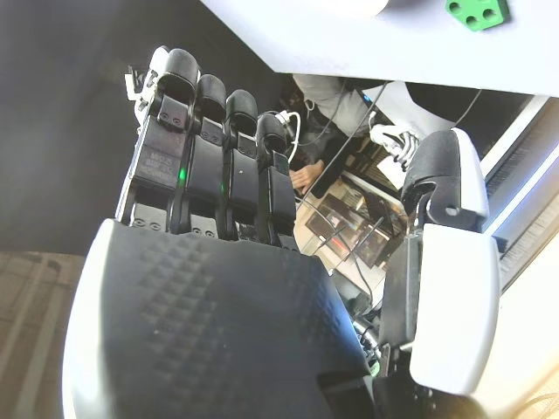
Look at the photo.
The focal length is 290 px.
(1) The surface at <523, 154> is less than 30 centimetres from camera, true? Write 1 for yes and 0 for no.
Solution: 0
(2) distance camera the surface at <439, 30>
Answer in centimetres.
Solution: about 31.0 centimetres
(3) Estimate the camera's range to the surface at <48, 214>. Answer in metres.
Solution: about 0.943 metres
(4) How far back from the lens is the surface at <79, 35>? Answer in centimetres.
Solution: about 72.0 centimetres
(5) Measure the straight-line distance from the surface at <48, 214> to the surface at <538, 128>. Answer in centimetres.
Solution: about 131.2 centimetres
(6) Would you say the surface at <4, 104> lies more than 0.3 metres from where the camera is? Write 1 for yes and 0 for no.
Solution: 1
